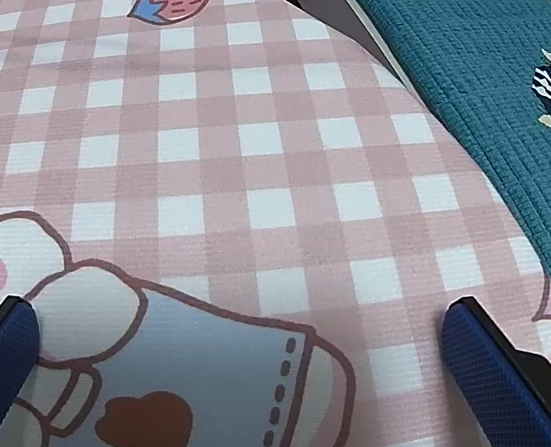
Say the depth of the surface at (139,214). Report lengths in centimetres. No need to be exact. 13cm from the camera.
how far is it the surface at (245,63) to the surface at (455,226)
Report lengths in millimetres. The distance is about 86mm.
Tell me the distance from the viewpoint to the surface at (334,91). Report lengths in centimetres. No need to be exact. The camera is 16cm from the surface at (334,91).
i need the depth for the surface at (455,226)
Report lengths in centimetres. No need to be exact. Estimated at 13cm.
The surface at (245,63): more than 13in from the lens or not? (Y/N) N
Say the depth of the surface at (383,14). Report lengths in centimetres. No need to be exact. About 62cm from the camera.
